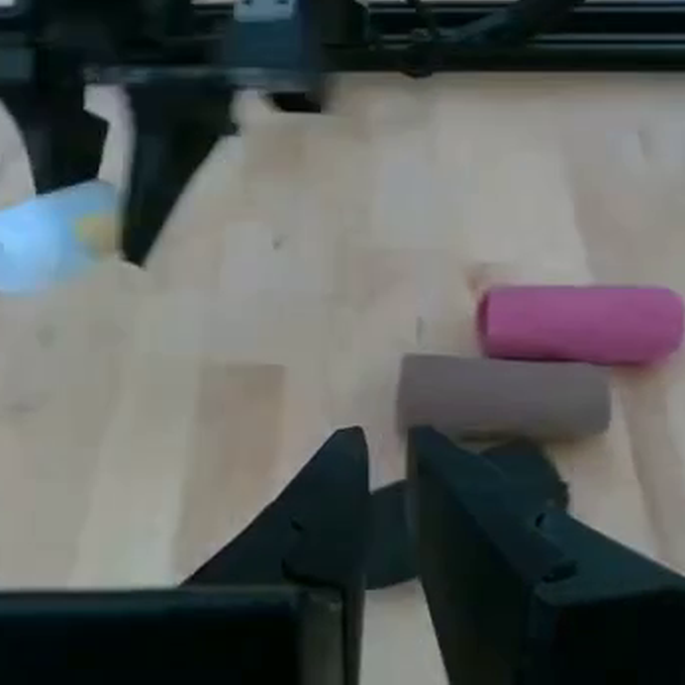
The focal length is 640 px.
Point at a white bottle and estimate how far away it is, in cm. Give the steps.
Pixel: (36, 240)
Endpoints: (36, 197), (62, 280)
Span in pixels = sqrt((62 - 36)^2 + (280 - 197)^2) = 87 px
Real span: about 3.4 cm
Depth = focal length * real span / span in pixels = 640 * 3.4 / 87 = 25.0 cm
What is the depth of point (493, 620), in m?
0.07
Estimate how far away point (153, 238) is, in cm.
26.5
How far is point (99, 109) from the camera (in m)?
0.51
